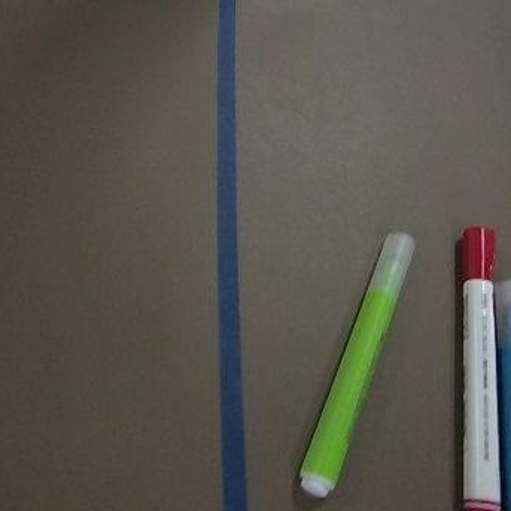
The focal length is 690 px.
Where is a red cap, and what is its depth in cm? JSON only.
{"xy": [477, 239], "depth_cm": 36.7}
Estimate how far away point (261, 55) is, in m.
0.405
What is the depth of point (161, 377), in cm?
30.5
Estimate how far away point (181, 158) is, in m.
0.359
